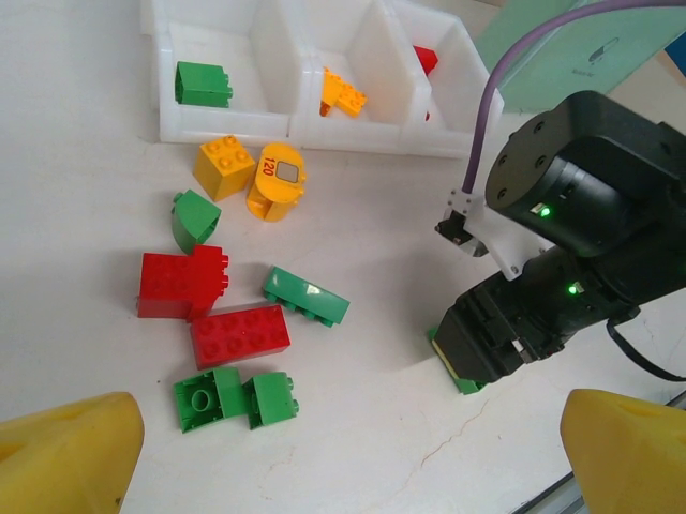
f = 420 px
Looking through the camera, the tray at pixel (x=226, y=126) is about 34.1cm away.
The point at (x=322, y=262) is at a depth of 36.8cm.
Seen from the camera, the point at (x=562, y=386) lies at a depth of 43.2cm.
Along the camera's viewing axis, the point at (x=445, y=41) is 53.3cm out.
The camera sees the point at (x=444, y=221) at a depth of 32.5cm.
